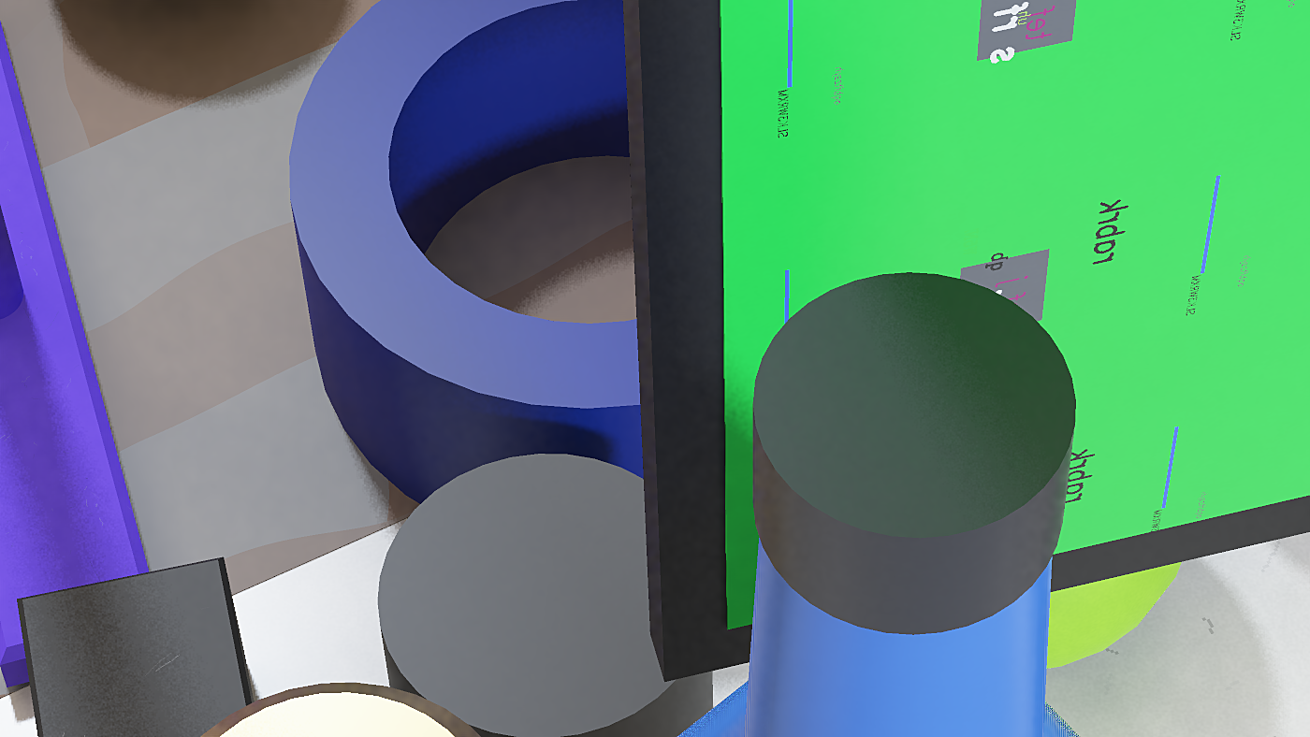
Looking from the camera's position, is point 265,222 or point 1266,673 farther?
point 265,222

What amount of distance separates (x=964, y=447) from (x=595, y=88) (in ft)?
1.29

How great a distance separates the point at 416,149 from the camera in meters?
0.71

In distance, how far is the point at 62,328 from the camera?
71.1cm

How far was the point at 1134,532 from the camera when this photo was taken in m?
0.52

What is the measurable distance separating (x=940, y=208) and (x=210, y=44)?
34.9cm

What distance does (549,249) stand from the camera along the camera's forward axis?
73.4cm

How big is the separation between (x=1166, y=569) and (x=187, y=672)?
0.17m

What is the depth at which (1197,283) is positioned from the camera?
1.545ft

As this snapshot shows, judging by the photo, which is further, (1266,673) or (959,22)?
(1266,673)

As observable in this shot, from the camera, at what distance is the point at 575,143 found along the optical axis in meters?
0.74

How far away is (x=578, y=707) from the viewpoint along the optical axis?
2.024 ft

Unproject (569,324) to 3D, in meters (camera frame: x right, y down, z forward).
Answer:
(-0.015, -0.008, 0.665)

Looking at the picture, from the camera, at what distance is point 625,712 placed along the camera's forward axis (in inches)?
24.26

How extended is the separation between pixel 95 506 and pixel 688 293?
0.27m

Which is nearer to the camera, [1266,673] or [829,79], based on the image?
[829,79]

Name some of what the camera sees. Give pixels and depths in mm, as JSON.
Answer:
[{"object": "cylinder", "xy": [532, 604], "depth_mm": 628}]

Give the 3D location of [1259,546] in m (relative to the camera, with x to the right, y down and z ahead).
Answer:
(0.112, 0.033, 0.692)
